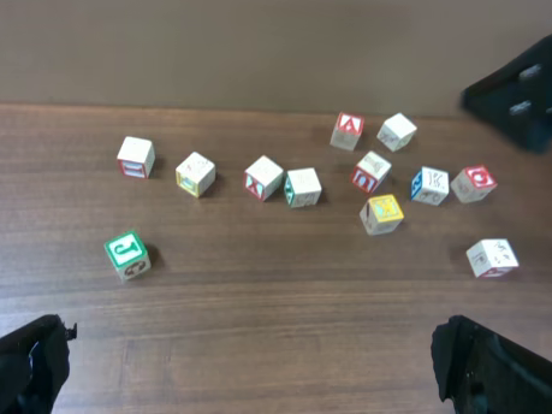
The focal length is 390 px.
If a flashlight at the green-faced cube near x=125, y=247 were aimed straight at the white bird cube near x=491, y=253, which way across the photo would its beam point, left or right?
right
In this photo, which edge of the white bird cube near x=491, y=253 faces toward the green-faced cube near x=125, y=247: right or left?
left
